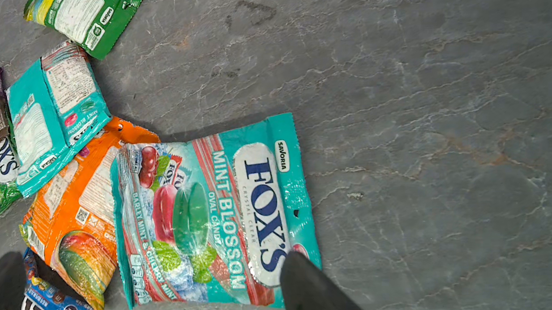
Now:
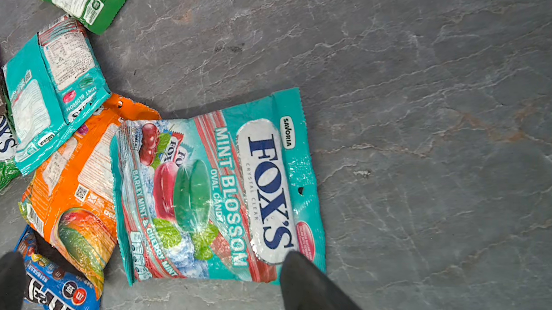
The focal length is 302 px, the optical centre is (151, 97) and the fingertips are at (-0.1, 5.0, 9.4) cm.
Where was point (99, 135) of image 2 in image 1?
[99, 158]
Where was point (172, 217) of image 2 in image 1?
[171, 239]
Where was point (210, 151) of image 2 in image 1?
[207, 174]
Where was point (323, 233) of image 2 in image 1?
[319, 255]
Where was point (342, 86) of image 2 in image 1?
[334, 110]
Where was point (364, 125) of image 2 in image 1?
[356, 148]
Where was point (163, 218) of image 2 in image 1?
[163, 241]
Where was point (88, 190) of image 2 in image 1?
[89, 213]
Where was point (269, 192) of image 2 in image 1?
[266, 214]
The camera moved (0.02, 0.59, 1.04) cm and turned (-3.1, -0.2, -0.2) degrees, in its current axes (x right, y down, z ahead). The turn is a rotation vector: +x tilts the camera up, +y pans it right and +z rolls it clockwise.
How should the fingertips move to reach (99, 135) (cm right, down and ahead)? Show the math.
Match in image 1: (99, 158)
Lens distortion: small
With the camera's turn undone = (99, 158) rotated by (3.1, 0.2, 0.2) degrees = (100, 141)
Shift in y = 141 - 135 = 6 px, too small to triangulate
Depth ≈ 30.1 cm
Right of the camera ≈ -5.3 cm
Down from the camera ≈ 3.6 cm
From the fingertips = (right, down, depth) - fingertips = (-5.3, 3.6, 30.1) - (-0.1, 5.0, 9.4) = (-5.2, -1.4, 20.7) cm
Between the fingers? no
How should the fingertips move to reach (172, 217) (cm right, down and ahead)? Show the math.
Match in image 1: (171, 239)
Lens distortion: small
With the camera's turn undone = (171, 239) rotated by (3.1, 0.2, 0.2) degrees = (171, 220)
Shift in y = 220 - 217 = 3 px, too small to triangulate
Depth ≈ 23.7 cm
Right of the camera ≈ 1.6 cm
Down from the camera ≈ 8.8 cm
From the fingertips = (right, down, depth) - fingertips = (1.6, 8.8, 23.7) - (-0.1, 5.0, 9.4) = (1.7, 3.8, 14.3) cm
Between the fingers? no
